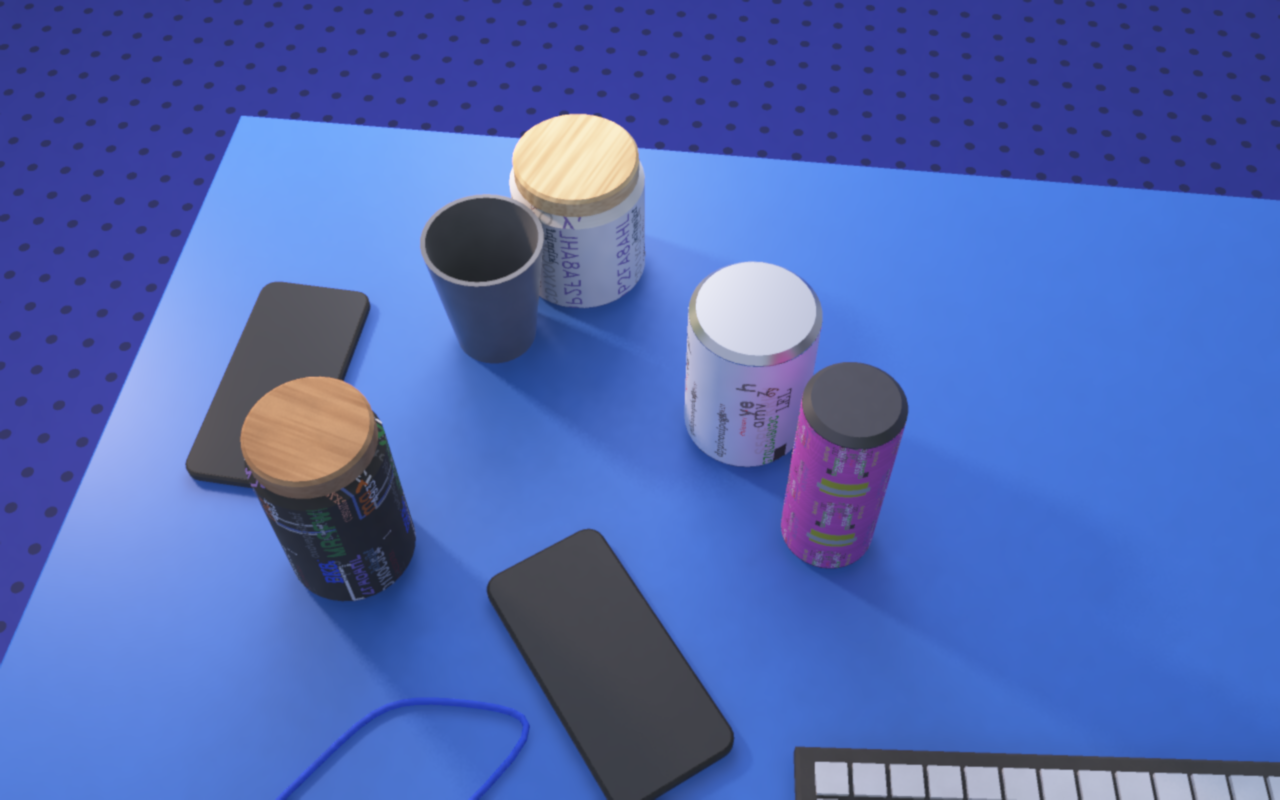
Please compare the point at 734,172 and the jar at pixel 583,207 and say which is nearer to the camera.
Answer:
jar at pixel 583,207
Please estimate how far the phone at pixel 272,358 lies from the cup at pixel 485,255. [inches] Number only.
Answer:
5.9
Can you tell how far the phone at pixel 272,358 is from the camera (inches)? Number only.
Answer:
31.8
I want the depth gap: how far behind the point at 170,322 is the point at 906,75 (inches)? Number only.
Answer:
44.7
